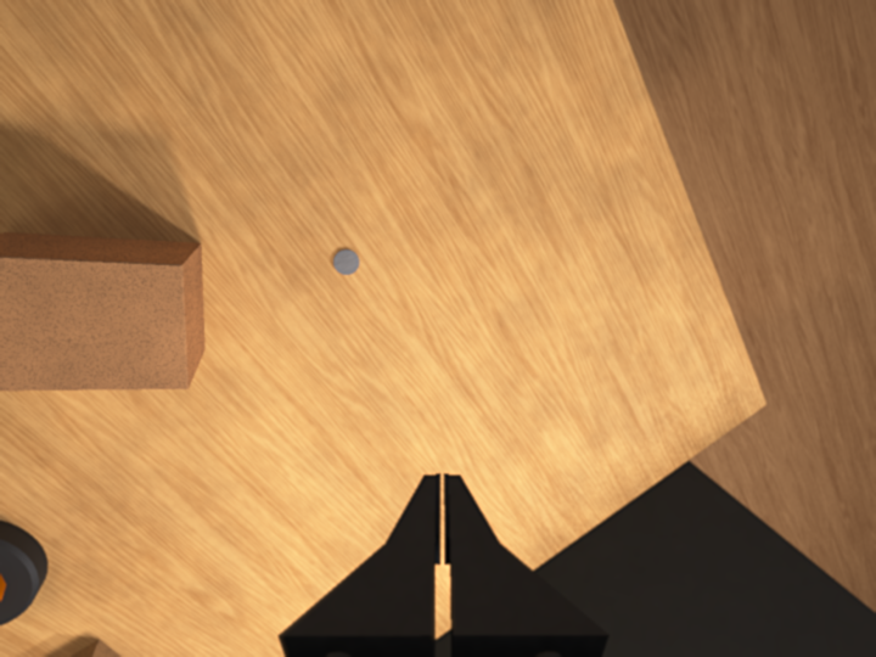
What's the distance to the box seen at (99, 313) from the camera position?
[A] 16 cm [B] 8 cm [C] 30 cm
[C] 30 cm
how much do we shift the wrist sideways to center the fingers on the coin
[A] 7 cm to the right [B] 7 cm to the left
[B] 7 cm to the left
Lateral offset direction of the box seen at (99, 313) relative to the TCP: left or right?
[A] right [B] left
[B] left
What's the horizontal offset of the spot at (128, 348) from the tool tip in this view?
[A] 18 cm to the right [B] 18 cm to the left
[B] 18 cm to the left
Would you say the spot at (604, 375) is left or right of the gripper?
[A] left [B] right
[B] right
